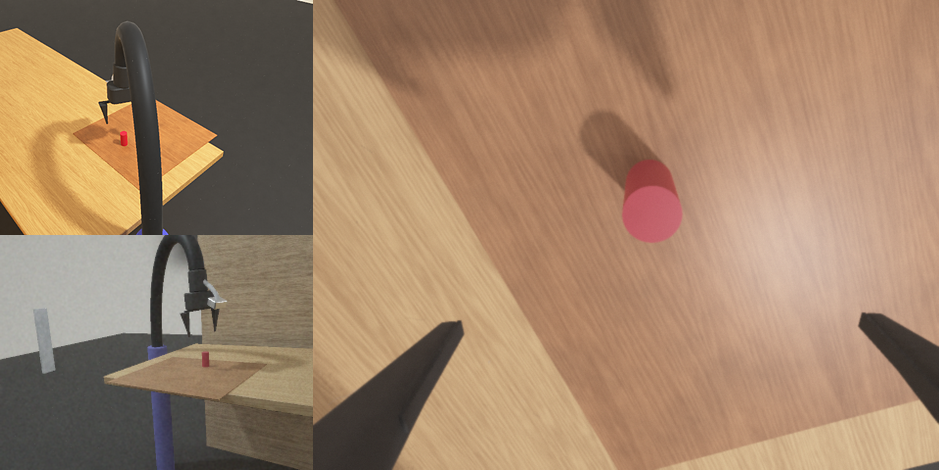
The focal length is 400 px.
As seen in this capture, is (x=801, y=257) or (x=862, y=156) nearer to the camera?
(x=862, y=156)

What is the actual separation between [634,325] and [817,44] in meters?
0.174

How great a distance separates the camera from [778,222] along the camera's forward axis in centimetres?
21.5

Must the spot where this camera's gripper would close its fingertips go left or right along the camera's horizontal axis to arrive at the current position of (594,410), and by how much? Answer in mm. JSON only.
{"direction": "left", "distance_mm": 31}

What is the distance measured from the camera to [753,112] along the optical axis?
0.193 metres

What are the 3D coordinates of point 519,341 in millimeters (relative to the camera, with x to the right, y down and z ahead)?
(-67, 67, 253)

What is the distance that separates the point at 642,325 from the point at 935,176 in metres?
0.174

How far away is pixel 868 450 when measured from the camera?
280 mm

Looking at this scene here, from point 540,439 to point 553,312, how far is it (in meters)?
0.110

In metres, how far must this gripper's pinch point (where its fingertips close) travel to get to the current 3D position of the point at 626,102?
0.122

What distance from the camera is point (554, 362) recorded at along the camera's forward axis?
10.04 inches

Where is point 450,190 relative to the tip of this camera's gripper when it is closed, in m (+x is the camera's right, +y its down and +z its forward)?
(-0.104, -0.048, 0.104)

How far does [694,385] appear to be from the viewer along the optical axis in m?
0.259

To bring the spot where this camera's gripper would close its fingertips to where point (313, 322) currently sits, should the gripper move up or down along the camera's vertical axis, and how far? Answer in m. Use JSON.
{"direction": "down", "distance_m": 0.031}

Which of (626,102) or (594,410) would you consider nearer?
(626,102)

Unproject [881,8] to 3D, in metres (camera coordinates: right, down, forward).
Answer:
(0.112, -0.099, 0.175)

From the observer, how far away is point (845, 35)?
17.9cm

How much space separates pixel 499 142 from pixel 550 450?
0.722 ft

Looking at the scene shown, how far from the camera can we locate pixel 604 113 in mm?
196

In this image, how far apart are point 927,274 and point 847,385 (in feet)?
0.280

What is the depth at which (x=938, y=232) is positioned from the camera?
0.214 meters

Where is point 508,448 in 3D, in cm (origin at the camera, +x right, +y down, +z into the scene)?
(-8.5, 15.4, 28.9)

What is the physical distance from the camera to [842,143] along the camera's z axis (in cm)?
19.8

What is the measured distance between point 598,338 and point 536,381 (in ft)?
0.187
